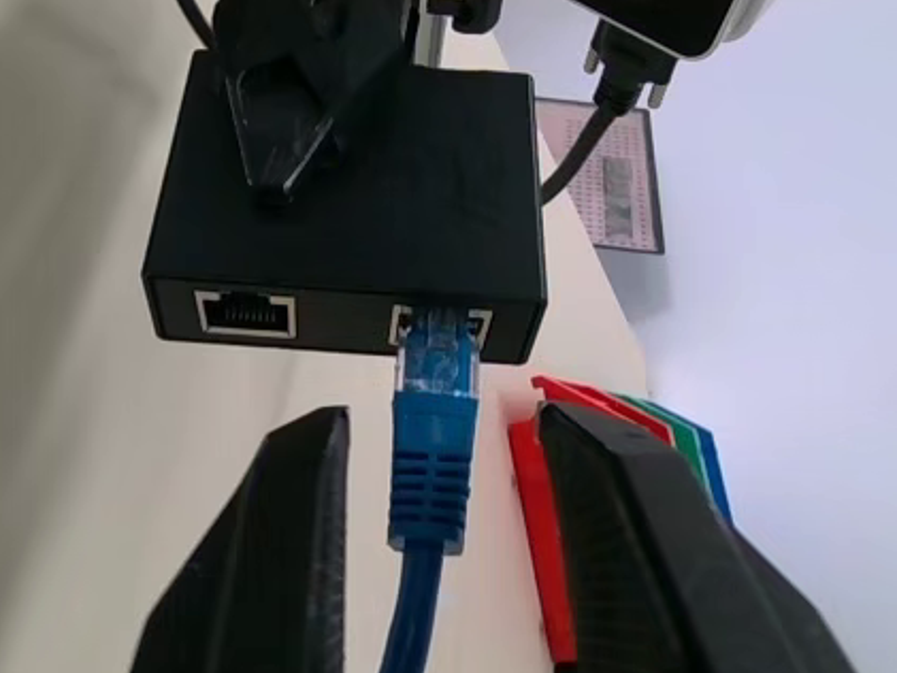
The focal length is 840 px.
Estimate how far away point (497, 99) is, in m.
0.131
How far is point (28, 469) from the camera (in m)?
0.208
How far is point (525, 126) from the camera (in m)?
0.130
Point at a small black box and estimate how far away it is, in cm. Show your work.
Location: (427, 218)
Edges: (159, 193), (540, 220)
Span in pixels = √((540 − 159)² + (220 − 193)²) = 382 px
True span ≈ 5.4 cm
Distance from the camera = focal length × true span / span in pixels = 840 × 5.4 / 382 = 11.9 cm
